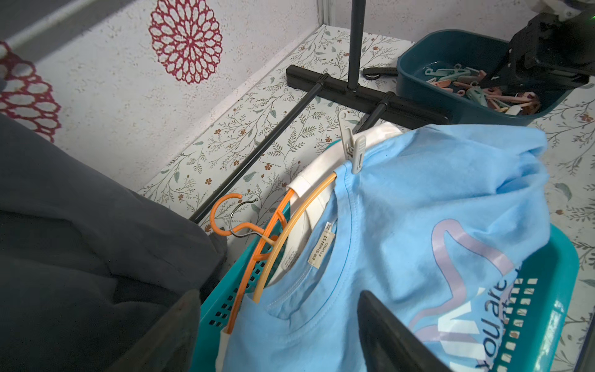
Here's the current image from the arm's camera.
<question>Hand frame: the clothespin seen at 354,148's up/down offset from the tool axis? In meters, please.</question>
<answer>up: 0.016</answer>
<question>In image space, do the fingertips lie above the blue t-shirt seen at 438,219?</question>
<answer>no</answer>
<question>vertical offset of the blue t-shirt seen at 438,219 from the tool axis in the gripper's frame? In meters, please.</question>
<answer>down: 0.032</answer>
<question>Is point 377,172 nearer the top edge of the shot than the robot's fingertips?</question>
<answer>yes</answer>
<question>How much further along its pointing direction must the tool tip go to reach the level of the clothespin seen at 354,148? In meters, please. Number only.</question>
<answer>0.165</answer>
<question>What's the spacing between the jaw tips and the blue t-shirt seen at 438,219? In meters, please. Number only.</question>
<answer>0.187</answer>
